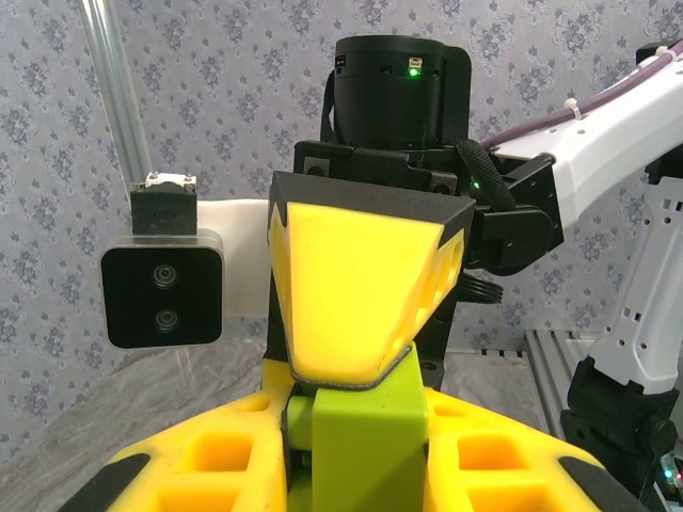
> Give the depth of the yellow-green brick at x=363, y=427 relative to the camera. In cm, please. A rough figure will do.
7cm.
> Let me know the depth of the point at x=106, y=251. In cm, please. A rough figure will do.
Roughly 14cm.
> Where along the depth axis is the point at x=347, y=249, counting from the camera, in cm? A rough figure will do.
Around 8cm.
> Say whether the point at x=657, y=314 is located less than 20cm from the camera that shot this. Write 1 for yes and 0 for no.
0
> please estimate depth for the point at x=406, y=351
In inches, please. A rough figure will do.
It's 3in away.
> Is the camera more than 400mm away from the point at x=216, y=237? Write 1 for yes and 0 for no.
0
